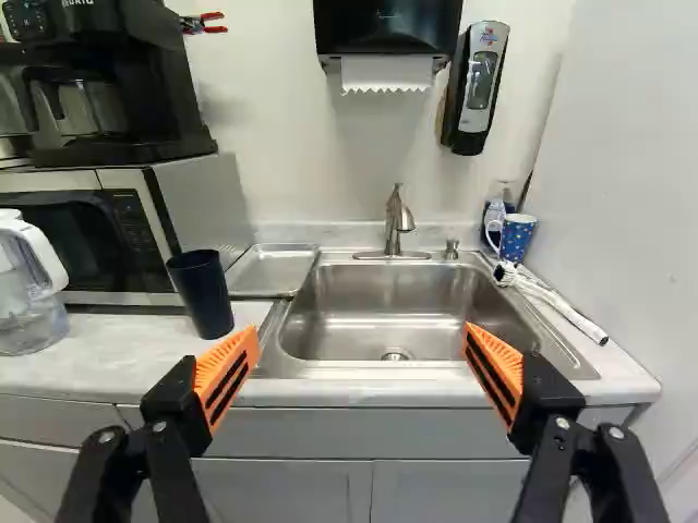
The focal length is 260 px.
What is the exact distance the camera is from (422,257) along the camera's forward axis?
2.618ft

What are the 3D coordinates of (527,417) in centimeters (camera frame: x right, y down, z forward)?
(7.4, 6.4, 11.1)

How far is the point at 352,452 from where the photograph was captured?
1.516 feet

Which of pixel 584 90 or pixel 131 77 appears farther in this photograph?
pixel 584 90

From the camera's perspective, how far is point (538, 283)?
2.097 feet

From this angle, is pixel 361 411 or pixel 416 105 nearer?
pixel 361 411

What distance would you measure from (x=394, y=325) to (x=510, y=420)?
0.687 metres

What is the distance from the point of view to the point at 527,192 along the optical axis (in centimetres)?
76.7

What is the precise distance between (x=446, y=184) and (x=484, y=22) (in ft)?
1.247

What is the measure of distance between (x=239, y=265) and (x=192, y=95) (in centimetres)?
42.0

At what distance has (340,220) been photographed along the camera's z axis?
87.1 centimetres

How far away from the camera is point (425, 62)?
527mm

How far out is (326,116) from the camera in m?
0.728

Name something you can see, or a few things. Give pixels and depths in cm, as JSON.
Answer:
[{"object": "paper towel dispenser", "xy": [387, 27], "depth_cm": 47.0}, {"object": "counter", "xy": [120, 354], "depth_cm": 46.3}, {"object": "microwave", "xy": [202, 213], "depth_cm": 56.7}, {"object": "coffee maker", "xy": [110, 98], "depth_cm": 49.1}, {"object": "soap dispenser", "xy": [478, 93], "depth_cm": 61.8}, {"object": "metal tray", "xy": [274, 268], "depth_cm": 74.9}]

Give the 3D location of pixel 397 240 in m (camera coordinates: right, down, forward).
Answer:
(0.115, -0.093, 0.766)

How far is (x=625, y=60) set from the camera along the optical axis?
0.454 m

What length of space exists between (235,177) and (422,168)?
1.814 ft
